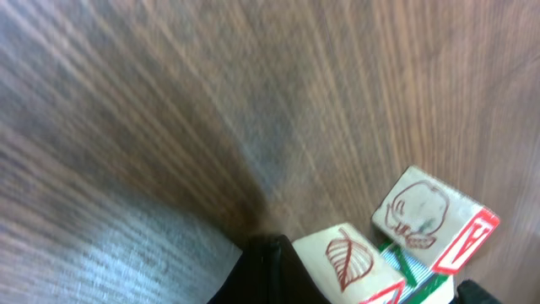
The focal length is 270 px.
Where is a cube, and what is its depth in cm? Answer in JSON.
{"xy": [432, 219], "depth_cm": 10.3}
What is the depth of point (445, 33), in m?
0.090
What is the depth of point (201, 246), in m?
0.084
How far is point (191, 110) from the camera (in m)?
0.064
